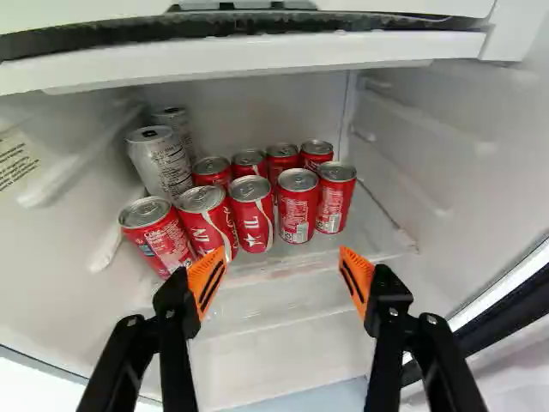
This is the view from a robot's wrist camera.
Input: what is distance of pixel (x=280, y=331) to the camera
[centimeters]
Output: 55.0 cm, roughly.
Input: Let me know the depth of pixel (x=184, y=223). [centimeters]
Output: Approximately 24.0 cm.
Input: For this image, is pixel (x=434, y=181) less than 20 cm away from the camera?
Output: nope
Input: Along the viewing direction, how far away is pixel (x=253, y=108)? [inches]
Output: It's 15.5 in away.
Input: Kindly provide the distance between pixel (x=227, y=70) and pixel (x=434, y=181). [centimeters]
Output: 26.6 cm
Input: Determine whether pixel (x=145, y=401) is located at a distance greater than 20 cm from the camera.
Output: yep
